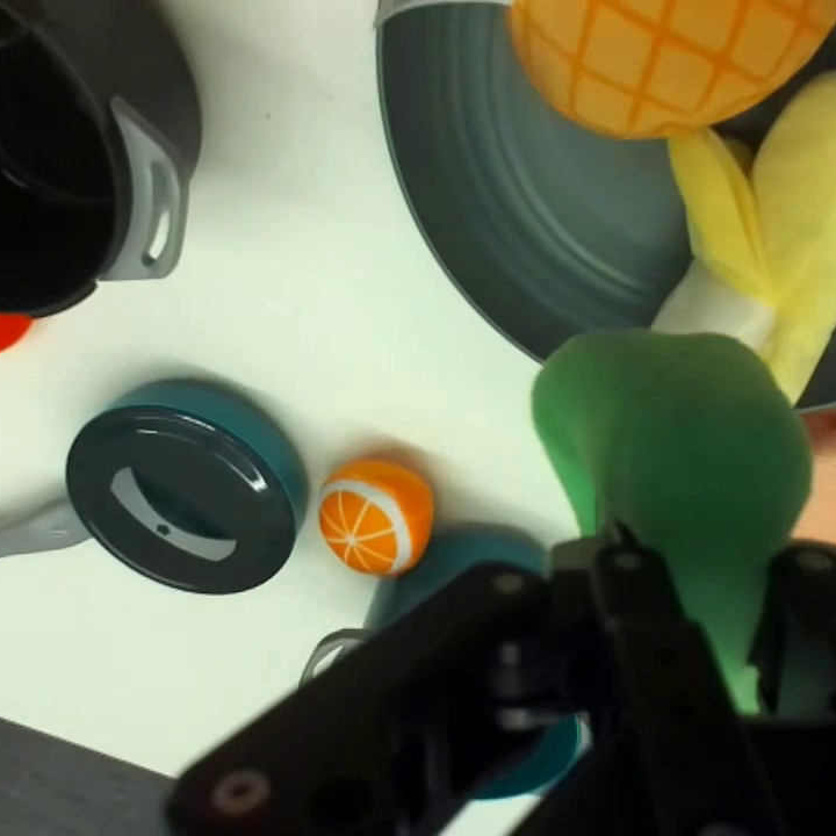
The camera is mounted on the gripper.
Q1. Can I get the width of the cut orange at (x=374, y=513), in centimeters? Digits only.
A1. 5.3

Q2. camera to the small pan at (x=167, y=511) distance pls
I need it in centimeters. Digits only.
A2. 40.4

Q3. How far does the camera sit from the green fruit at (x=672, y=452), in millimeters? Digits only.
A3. 154

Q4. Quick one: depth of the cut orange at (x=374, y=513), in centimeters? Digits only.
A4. 38.7

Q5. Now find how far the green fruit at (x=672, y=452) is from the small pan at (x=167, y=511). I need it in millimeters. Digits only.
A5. 317

